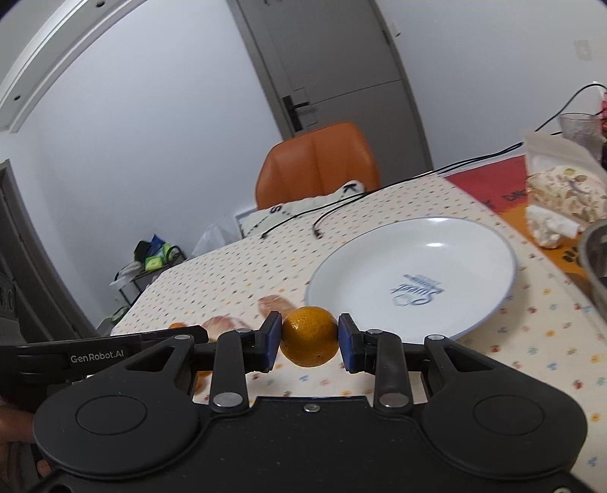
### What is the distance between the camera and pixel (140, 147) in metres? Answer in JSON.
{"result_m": 1.63}

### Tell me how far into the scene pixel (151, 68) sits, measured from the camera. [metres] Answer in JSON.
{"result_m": 1.40}

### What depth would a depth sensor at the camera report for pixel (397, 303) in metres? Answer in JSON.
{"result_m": 0.27}

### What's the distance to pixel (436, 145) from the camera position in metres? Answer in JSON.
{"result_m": 1.51}

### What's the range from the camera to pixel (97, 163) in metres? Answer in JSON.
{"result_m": 1.65}

